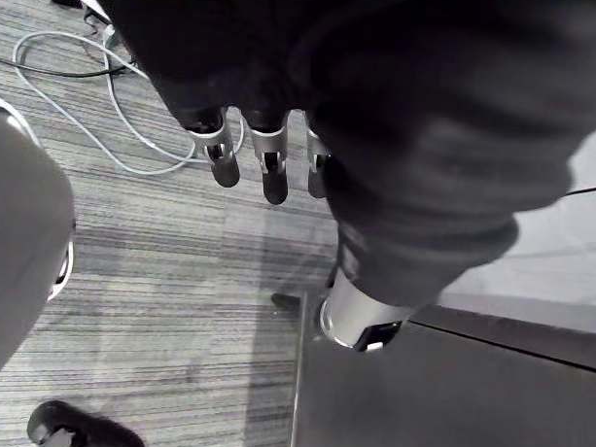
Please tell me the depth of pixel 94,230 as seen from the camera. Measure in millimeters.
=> 527
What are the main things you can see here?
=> Black-covered robot hand, metallic fingers, cables, striped floor, dark grey surface
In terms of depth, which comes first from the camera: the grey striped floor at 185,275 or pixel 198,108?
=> pixel 198,108
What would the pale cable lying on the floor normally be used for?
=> A cable like that normally carries power or data between devices.
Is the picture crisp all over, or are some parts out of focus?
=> Some parts are soft and blurry
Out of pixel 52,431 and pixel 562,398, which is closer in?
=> pixel 562,398
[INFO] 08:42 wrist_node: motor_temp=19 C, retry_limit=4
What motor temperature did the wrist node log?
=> The wrist node logged a motor temperature of 19 C.
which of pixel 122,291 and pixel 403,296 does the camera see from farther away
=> pixel 122,291
